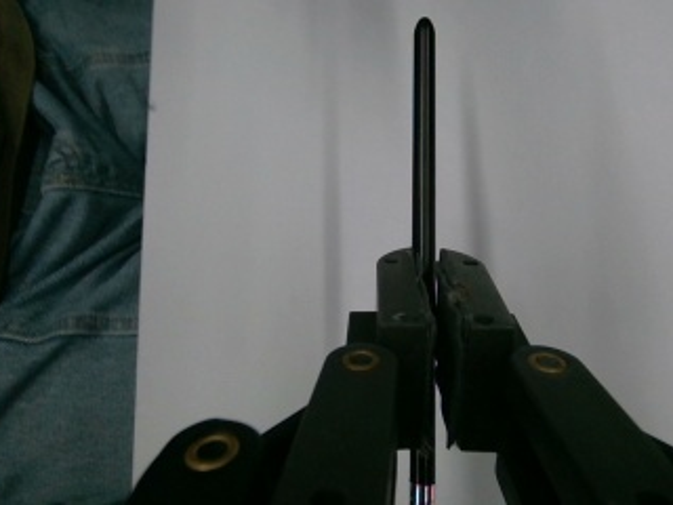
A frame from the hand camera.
Is the gap between the camera and the thin black stick near (x=423, y=135) smaller than 0.2 meters? Yes.
Tell me how far into the scene point (x=413, y=362) sits, measured from the camera. About 0.073 meters.
how far is it the thin black stick near (x=423, y=135) to point (x=528, y=432) About 0.062 meters.
Is point (x=51, y=175) nearer than 0.5 meters to the camera or not? Yes.
please estimate depth for point (x=442, y=152) About 0.192 meters.
Along the viewing direction, how far away is point (x=97, y=432)? About 0.273 meters.
Point (x=528, y=432) vs point (x=348, y=125), which is nearer the lens? Point (x=528, y=432).
